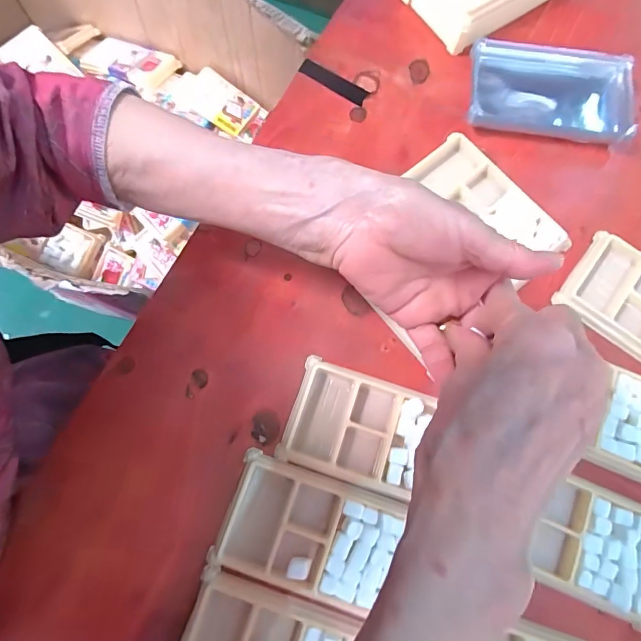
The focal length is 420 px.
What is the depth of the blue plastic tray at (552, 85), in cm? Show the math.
Opposite edges: (470, 83), (635, 103)
True size ≈ 14.6 cm
Size in the image = √((635 - 470)² + (103 - 83)²) = 166 px
Distance = focal length × true size / size in the image = 420 × 14.6 / 166 = 36.9 cm
